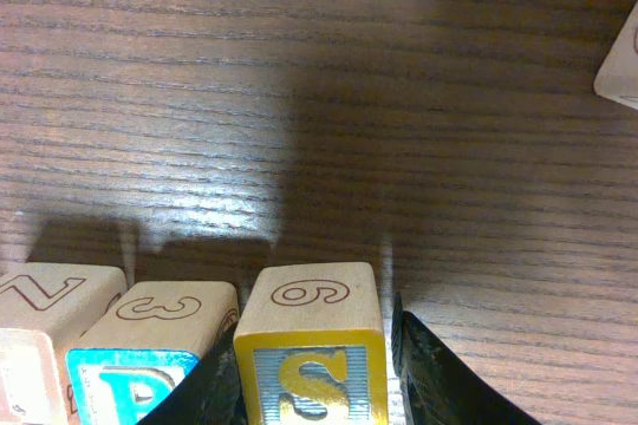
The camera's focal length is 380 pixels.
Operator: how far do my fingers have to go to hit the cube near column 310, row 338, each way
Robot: 0.0 cm to the left, 1.6 cm up and 1.3 cm back
